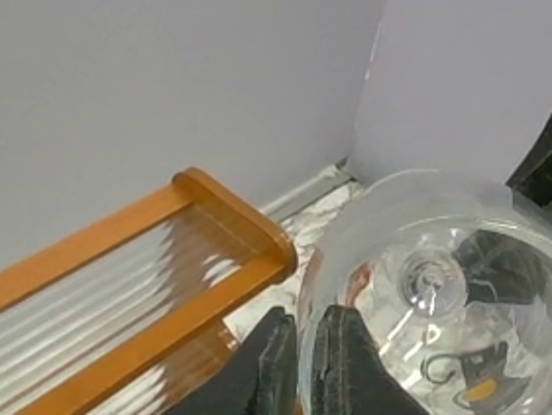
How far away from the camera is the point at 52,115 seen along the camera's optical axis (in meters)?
0.654

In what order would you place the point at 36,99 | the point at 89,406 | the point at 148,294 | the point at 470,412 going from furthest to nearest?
the point at 36,99, the point at 148,294, the point at 89,406, the point at 470,412

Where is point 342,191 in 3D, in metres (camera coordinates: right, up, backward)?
(0.090, 0.020, -1.023)

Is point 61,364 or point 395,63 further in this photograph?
point 395,63

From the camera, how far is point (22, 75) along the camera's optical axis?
609mm

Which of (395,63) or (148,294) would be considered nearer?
(148,294)

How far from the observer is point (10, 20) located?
1.885ft

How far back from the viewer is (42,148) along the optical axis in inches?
26.14

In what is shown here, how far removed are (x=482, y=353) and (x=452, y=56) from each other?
0.750m

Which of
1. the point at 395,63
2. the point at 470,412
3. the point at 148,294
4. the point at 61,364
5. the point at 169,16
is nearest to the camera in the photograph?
the point at 470,412

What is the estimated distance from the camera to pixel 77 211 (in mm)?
740

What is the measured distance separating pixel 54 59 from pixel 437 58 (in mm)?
469

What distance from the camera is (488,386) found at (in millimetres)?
188

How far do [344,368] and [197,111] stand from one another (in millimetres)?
694

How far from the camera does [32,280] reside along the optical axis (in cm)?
45.5

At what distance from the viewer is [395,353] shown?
192 mm

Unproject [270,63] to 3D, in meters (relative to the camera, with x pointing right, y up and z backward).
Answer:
(-0.005, 0.153, -0.832)

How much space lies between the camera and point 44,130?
0.656 metres

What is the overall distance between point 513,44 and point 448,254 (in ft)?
2.312

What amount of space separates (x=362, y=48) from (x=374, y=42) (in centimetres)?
2.2

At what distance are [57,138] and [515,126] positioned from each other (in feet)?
1.648

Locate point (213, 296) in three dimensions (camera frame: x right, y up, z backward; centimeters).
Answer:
(-3.7, -5.3, -46.6)

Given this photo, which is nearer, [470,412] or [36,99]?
[470,412]
